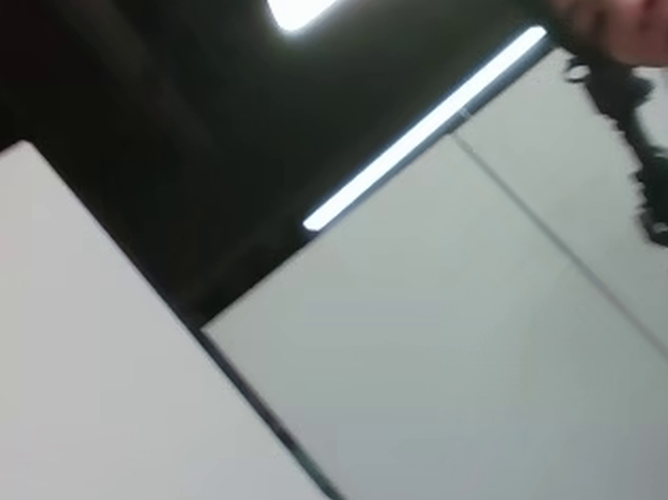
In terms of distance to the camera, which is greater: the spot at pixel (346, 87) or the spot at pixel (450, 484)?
the spot at pixel (346, 87)

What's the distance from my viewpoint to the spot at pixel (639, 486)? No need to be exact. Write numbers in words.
four feet

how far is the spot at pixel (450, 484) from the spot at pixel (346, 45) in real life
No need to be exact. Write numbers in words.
thirteen feet

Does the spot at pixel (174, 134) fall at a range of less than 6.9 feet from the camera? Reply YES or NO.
NO

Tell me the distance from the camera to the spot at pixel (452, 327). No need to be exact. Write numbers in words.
five feet

